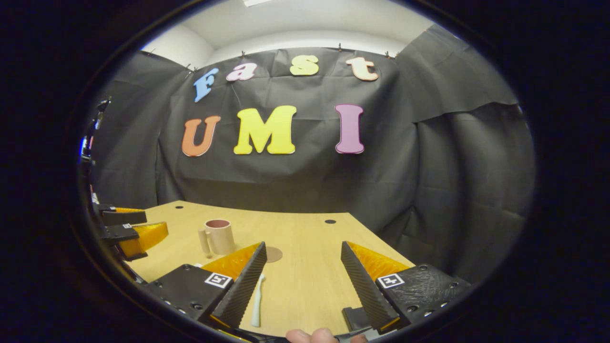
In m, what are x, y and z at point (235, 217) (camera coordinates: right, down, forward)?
(-0.328, 0.216, 0.631)

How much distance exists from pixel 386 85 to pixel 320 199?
91.3 cm

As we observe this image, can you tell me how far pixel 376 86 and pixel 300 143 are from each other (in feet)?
2.084

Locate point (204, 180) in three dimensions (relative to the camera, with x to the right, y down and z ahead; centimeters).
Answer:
(-60.6, 2.6, 75.9)

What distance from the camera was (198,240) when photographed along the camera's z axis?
352 millimetres

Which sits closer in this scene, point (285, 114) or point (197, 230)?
point (197, 230)

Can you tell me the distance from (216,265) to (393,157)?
846 millimetres

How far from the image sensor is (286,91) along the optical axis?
2.577ft

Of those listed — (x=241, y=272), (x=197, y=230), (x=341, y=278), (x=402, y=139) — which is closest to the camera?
(x=241, y=272)

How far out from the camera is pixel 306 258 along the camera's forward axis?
0.346m

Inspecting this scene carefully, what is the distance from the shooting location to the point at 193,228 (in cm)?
43.2

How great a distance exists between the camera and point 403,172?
69.5 cm

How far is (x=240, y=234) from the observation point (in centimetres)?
46.2

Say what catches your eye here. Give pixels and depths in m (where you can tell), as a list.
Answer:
- cup (219, 236): 0.300 m
- white toothbrush (256, 300)

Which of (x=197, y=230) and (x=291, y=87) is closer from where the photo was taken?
(x=197, y=230)

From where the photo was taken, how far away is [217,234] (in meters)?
0.297

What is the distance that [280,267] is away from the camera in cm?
30.3

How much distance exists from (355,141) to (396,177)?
308mm
